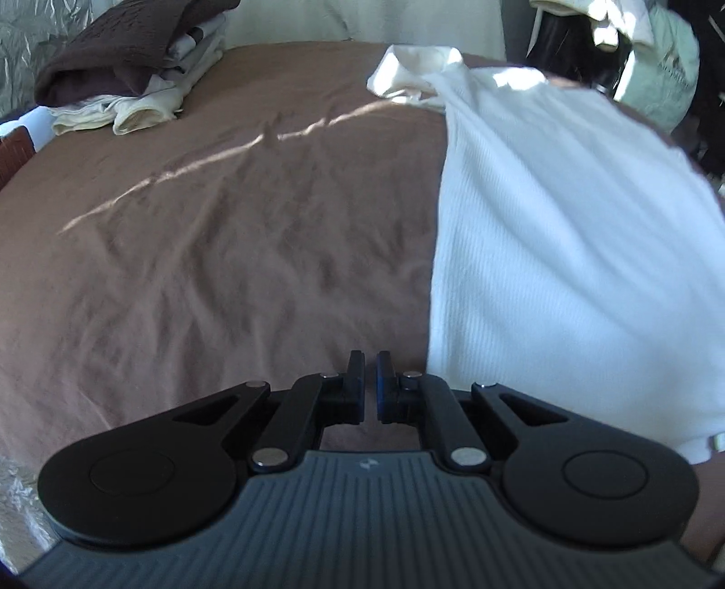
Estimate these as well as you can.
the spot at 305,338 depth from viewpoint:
0.19 m.
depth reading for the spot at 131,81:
0.32 m.
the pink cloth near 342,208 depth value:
Can't see any pink cloth.
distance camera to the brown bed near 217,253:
0.23 m.
